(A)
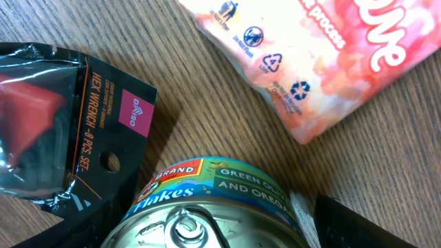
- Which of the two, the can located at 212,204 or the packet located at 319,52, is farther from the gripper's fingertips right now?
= packet
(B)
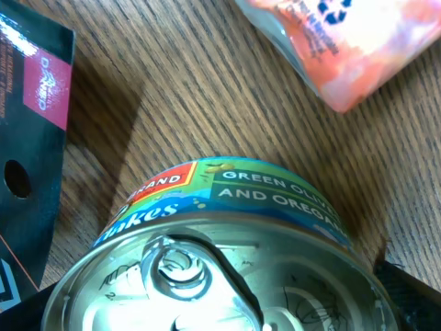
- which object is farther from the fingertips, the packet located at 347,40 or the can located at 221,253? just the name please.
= packet
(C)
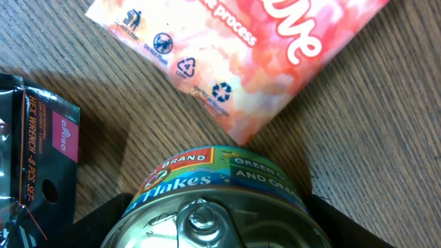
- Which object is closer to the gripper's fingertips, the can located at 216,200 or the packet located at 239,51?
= can
